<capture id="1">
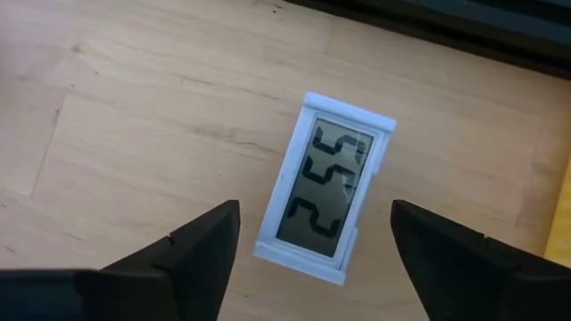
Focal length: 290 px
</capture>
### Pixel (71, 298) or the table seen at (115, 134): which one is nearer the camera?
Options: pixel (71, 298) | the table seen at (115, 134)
pixel (71, 298)

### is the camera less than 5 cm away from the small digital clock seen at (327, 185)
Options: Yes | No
No

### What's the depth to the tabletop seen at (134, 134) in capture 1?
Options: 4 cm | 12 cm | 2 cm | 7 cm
12 cm

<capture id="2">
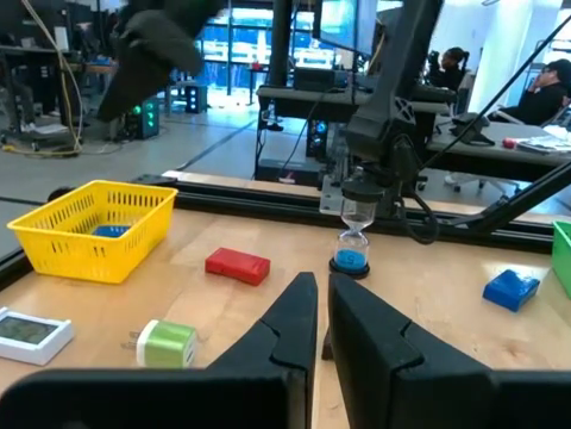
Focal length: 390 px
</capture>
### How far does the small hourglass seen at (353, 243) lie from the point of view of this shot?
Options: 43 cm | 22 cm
43 cm

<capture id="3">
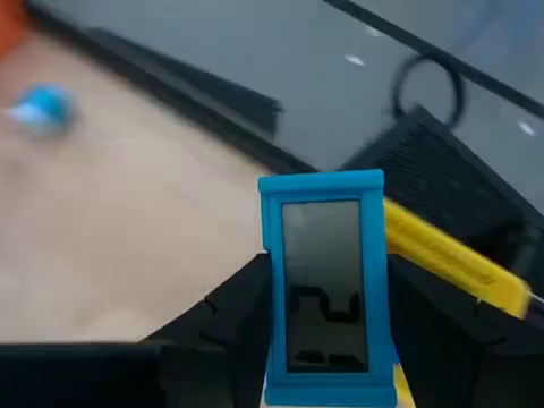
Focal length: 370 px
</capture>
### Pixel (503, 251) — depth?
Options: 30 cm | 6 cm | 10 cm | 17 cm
30 cm

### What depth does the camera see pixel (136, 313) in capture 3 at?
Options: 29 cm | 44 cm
29 cm

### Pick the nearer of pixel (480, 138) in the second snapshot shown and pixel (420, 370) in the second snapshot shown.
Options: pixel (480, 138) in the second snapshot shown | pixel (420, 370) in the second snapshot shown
pixel (420, 370) in the second snapshot shown

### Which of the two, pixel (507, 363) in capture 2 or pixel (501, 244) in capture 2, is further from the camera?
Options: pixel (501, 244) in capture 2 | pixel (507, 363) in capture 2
pixel (501, 244) in capture 2

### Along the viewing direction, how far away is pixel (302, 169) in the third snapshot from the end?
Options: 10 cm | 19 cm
10 cm

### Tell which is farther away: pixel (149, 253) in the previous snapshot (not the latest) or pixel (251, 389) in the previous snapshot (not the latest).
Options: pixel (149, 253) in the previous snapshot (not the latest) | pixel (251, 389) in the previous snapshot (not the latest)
pixel (149, 253) in the previous snapshot (not the latest)

